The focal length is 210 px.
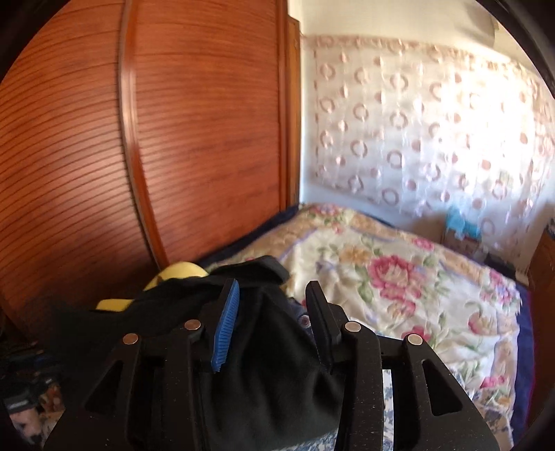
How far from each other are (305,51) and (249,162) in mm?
1501

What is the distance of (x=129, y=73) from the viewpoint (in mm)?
370

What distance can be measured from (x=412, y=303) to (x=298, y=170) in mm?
1652

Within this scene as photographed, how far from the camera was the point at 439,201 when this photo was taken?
1.263 metres

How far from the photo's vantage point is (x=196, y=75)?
529mm

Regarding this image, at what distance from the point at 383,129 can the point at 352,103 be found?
1.079 ft

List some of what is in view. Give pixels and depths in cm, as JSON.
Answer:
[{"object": "pink-flowered quilt", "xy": [399, 278], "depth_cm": 72.6}]

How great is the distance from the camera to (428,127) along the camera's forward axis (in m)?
1.104

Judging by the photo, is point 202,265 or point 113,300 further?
point 202,265

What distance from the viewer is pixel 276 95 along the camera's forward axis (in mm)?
823

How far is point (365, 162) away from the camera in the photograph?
157.8 centimetres

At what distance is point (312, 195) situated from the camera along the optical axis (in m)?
2.072

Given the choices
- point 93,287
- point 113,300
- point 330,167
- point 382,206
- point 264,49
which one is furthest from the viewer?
point 330,167

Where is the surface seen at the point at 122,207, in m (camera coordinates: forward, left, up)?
(0.538, 0.459, 0.070)

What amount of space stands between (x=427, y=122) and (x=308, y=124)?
105.4 cm

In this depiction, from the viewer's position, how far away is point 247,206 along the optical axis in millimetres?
929

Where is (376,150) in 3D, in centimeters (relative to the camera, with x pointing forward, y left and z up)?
(146.9, -83.4, 63.4)

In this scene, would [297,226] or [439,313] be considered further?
[297,226]
